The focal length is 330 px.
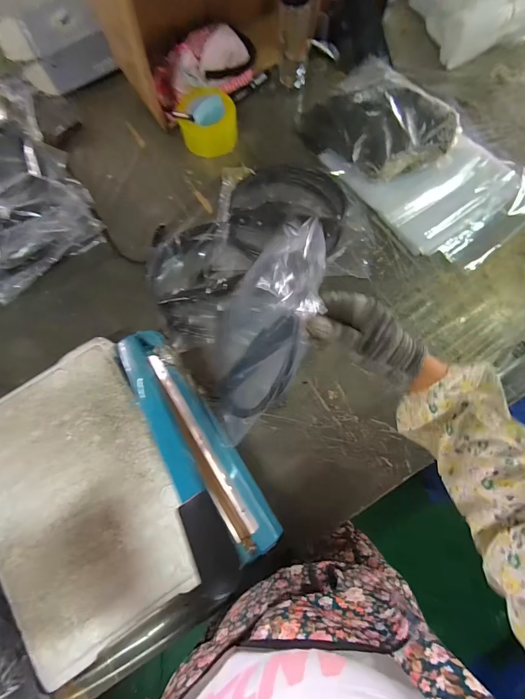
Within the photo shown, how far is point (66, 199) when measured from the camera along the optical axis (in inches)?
21.32

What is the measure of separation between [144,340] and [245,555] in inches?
13.35

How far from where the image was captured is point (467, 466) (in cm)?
31.1

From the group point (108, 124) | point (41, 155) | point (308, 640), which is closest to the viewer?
point (308, 640)

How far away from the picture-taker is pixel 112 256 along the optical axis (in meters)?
0.649

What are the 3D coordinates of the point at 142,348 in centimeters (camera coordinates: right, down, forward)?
(-18.7, -0.2, 51.0)

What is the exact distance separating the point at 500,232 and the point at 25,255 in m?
0.889

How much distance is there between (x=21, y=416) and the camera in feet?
1.655

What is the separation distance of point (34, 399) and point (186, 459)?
11.99 inches

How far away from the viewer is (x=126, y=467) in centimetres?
49.3

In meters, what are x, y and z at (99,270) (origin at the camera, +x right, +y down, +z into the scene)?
(-0.321, -0.155, 0.644)

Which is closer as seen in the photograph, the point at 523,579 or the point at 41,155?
the point at 523,579

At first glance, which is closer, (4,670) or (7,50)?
(4,670)

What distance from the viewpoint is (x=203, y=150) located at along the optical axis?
687mm

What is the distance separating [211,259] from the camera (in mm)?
614

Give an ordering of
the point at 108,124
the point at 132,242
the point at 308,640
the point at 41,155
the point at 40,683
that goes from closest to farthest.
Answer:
1. the point at 308,640
2. the point at 40,683
3. the point at 41,155
4. the point at 132,242
5. the point at 108,124

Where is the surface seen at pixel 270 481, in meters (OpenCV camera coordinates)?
(0.013, 0.228, 0.562)

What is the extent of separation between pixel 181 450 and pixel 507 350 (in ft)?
1.897

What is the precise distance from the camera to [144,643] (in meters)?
0.483

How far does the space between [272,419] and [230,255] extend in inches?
12.31

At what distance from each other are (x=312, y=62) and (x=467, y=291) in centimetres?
64.7

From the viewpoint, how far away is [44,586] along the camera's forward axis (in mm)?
455

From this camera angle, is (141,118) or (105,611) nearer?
(105,611)
